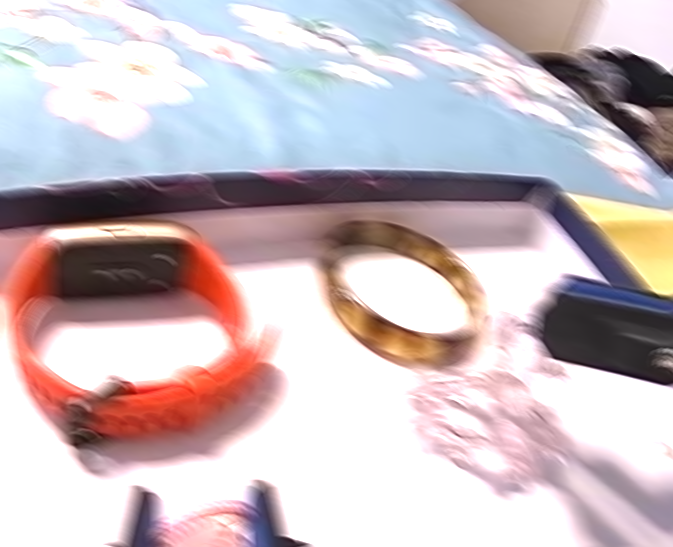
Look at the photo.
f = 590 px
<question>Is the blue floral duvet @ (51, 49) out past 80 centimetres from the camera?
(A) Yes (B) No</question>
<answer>B</answer>
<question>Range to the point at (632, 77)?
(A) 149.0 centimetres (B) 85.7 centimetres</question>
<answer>A</answer>
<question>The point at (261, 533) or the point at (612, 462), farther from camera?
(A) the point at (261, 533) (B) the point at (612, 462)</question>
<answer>B</answer>
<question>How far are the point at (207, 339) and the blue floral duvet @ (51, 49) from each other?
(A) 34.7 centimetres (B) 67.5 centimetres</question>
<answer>A</answer>
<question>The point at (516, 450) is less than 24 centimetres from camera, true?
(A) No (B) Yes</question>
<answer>B</answer>
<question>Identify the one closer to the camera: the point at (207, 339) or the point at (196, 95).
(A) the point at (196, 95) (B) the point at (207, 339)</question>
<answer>B</answer>
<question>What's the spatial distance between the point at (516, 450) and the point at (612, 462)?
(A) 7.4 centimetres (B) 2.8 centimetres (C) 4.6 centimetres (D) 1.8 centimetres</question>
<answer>C</answer>
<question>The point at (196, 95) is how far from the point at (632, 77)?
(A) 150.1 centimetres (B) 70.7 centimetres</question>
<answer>A</answer>
